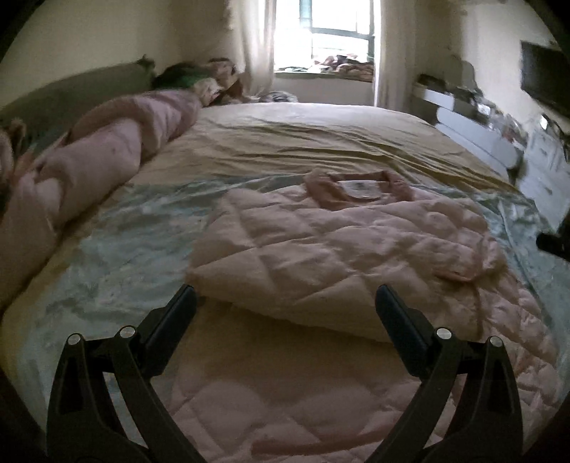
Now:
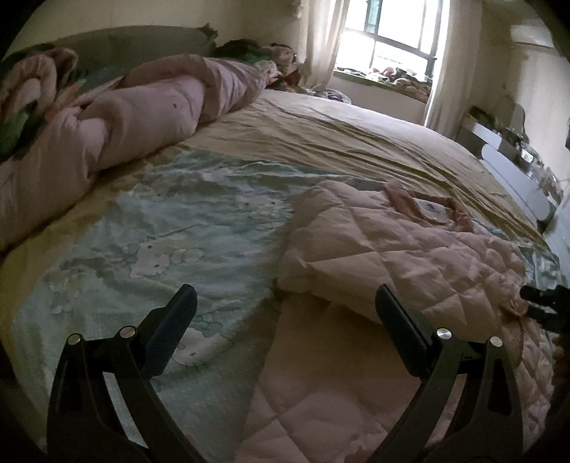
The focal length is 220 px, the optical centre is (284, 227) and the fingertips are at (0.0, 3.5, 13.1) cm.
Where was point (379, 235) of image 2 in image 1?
[263, 231]
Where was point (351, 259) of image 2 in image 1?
[225, 260]
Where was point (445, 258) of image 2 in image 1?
[345, 238]
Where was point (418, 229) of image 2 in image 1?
[320, 215]
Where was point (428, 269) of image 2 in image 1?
[313, 254]
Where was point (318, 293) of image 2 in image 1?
[209, 295]
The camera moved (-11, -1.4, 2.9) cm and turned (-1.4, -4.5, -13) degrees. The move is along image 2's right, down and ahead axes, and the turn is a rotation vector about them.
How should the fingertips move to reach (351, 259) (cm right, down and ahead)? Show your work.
Same point in image 1: (225, 260)
Lens distortion: small
Corrected for the turn = (225, 260) rotated by (1.4, 4.5, 13) degrees = (238, 242)
Shift in x = 238 − 351 = -113 px
Pixels from centre = 238 − 284 = -46 px
Depth = (focal length × move right − pixels from centre × move ahead) ÷ shift = (220 × (-11) − (-46) × 2.9) ÷ (-113) = (-2420 − (-133.4)) ÷ (-113) = -2286.6 ÷ (-113) = 20.2 cm
Right of the camera ≈ 6.4 cm
Down from the camera ≈ 3.1 cm
Offset = (right, down, depth) − fingertips = (6.4, 3.1, 20.2) − (0.0, 3.5, 13.1) = (6.4, -0.4, 7.1) cm
Would closing now pinch that exact spot? no
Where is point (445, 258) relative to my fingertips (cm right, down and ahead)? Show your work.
Same point in image 1: (345, 238)
Lens distortion: too large to triangulate
Estimated depth ≈ 21.1 cm
Right of the camera ≈ 19.4 cm
Down from the camera ≈ 3.8 cm
Offset = (right, down, depth) − fingertips = (19.4, 3.8, 21.1) − (0.0, 3.5, 13.1) = (19.4, 0.3, 8.0) cm
Would closing now pinch that exact spot? no
